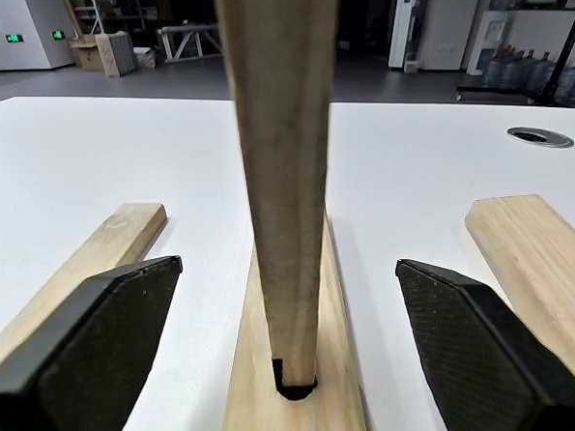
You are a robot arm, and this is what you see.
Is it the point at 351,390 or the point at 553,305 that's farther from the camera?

The point at 553,305

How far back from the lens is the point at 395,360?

About 4 in

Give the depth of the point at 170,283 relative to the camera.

About 4 in

